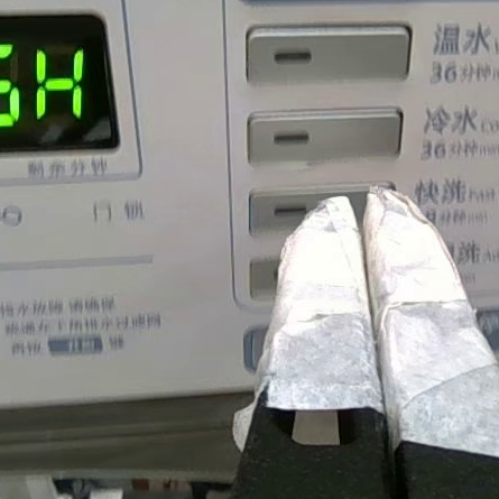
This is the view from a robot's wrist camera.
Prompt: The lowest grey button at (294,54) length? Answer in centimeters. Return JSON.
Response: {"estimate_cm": 2.9}

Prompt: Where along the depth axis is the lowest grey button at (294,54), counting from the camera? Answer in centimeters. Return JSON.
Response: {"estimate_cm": 13.2}

